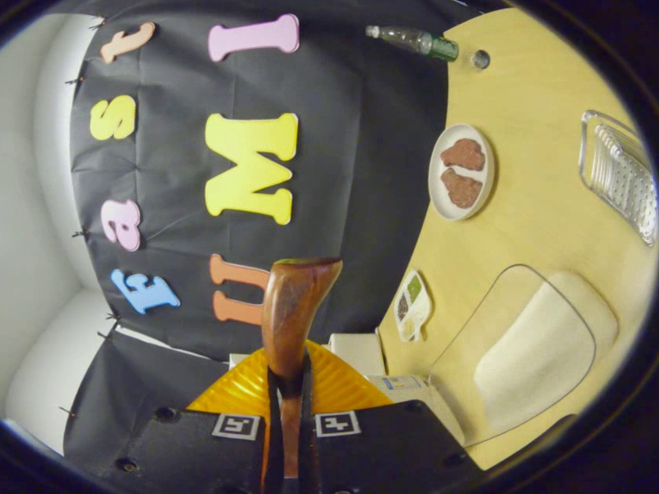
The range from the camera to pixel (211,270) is 0.808 m.
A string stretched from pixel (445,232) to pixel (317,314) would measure 0.526 m.
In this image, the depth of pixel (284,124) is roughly 0.611 m.
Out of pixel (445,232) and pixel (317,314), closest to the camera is pixel (445,232).
